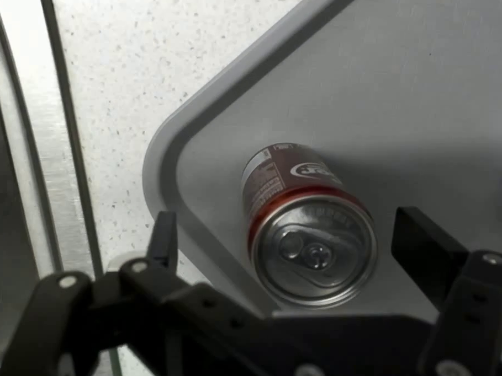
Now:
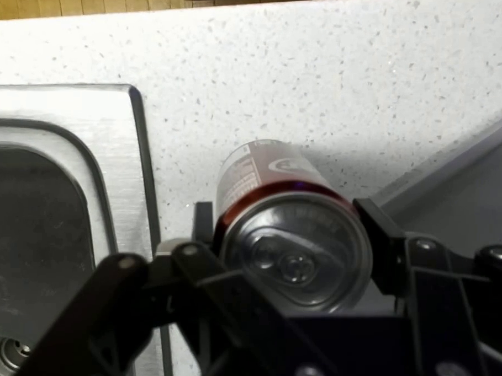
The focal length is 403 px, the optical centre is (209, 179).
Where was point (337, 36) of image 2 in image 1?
out of view
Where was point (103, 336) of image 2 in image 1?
on the gripper
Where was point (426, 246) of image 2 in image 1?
on the gripper
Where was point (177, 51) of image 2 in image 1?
out of view
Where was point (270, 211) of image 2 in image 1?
moved
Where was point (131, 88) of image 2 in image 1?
out of view
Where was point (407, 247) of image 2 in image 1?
on the gripper
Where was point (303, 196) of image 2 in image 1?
moved
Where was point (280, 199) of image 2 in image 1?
moved
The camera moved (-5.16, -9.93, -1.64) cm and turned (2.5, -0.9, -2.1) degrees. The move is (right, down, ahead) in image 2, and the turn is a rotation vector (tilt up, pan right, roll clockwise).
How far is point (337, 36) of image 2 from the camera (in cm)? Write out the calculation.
Same point in image 1: out of view, so can't triangulate
Depth by eye ≈ 24.3 cm
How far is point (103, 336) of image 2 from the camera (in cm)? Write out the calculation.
Same point in image 1: it moves with the camera, so can't triangulate
Depth by eye ≈ 9.5 cm
